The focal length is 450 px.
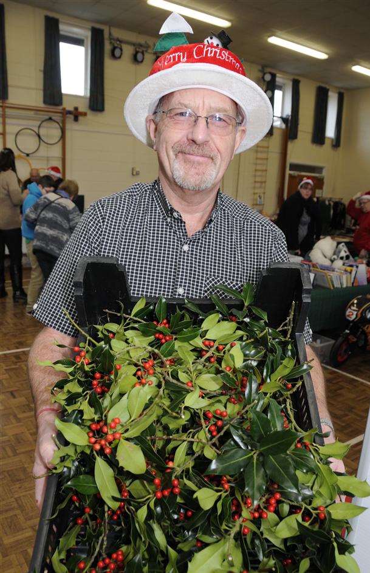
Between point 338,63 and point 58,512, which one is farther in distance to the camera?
point 338,63

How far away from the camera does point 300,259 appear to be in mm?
4758

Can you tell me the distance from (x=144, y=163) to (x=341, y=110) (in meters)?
7.04

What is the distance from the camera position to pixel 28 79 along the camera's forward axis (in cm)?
782

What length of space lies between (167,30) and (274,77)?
35.8ft

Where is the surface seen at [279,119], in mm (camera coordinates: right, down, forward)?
(2498, -4431, 11945)

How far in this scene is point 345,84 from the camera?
12742 mm

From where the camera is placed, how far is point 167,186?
4.52 feet

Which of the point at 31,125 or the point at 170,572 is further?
the point at 31,125

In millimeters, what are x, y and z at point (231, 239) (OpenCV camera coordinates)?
(146, -148, 1404)

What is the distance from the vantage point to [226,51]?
1.26 metres

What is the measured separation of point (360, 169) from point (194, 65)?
13.6m

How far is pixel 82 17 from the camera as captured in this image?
815 centimetres

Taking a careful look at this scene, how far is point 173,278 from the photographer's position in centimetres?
133

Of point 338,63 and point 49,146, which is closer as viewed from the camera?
point 49,146

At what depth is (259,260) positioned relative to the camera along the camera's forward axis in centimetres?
140

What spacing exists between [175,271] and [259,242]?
29 centimetres

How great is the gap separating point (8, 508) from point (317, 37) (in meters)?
9.51

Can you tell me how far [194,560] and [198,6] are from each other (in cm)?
844

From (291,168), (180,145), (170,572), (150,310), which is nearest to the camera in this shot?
(170,572)

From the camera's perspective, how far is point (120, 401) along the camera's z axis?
0.68 meters

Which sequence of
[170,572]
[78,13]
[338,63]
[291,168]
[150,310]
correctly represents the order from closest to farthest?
[170,572] < [150,310] < [78,13] < [338,63] < [291,168]

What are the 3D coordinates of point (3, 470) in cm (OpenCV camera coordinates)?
(-99, 100, 246)
